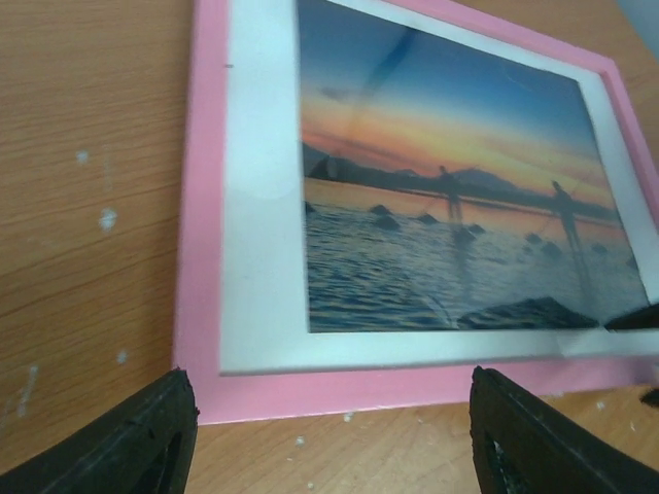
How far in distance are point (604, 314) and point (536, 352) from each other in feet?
0.290

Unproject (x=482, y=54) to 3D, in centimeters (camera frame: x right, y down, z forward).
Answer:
(14.7, -18.3, 37.7)

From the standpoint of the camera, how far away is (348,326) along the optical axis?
0.776ft

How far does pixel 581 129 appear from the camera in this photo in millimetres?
400

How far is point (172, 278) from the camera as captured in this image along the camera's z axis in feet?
0.691

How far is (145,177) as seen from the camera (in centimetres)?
22.3

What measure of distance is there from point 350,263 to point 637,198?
33.4 centimetres

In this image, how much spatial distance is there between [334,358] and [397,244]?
0.089 metres

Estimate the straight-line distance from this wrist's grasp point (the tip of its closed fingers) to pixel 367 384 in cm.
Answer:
14.2

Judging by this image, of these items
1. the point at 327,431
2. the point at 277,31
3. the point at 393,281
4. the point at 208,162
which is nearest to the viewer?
the point at 327,431

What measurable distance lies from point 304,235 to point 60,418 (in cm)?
14.9

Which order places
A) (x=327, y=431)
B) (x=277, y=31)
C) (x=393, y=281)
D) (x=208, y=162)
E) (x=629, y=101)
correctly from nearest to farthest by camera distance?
(x=327, y=431) → (x=208, y=162) → (x=393, y=281) → (x=277, y=31) → (x=629, y=101)

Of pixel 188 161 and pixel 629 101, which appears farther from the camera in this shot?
pixel 629 101

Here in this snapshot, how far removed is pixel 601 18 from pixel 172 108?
1.834 feet

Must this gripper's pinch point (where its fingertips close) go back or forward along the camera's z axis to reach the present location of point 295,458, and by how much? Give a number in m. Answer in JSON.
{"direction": "forward", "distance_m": 0.108}

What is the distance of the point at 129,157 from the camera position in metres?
0.223

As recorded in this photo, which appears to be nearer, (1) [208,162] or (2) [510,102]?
(1) [208,162]

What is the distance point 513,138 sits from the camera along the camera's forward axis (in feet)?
1.162

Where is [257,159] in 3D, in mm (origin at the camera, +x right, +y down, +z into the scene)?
(-42, -55, 249)

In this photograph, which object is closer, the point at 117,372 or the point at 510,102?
the point at 117,372

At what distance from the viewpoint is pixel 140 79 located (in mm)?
241

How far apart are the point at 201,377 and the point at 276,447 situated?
5.2 cm

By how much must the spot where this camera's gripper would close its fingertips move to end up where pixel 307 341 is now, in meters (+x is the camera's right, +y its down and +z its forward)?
(-0.012, 0.017, 0.129)

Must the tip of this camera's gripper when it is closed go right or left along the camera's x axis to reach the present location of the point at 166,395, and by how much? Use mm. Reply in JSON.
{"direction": "left", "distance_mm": 33}

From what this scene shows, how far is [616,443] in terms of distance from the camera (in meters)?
0.289

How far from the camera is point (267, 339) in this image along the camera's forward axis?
0.709ft

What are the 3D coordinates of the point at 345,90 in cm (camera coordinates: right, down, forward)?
(1.4, -11.8, 29.8)
